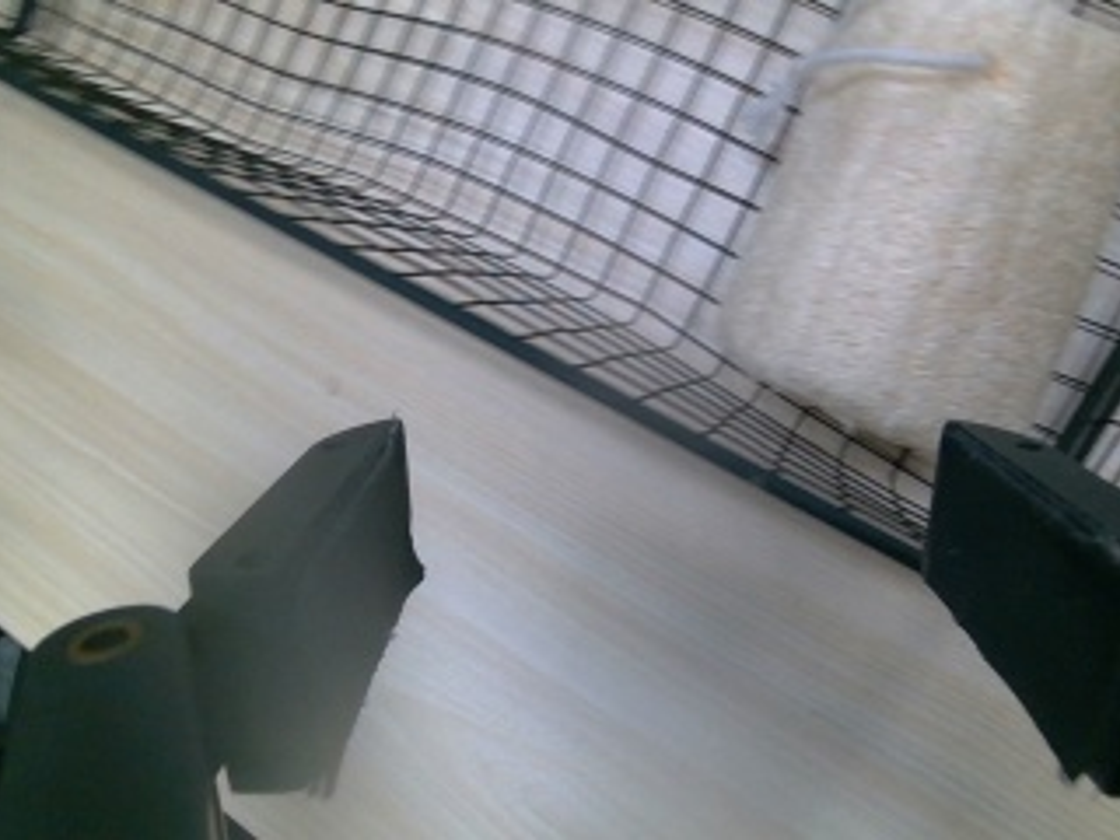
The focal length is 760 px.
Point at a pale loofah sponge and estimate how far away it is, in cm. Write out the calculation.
Position in the image: (908, 288)
Endpoints: (781, 150), (1092, 269)
Size in the image = √((1092 − 781)² + (269 − 150)²) = 333 px
Physical size ≈ 5.8 cm
Distance = focal length × physical size ÷ size in the image = 760 × 5.8 ÷ 333 = 13.2 cm
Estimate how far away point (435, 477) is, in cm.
23.0
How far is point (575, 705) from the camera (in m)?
0.218
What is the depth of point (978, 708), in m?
0.186
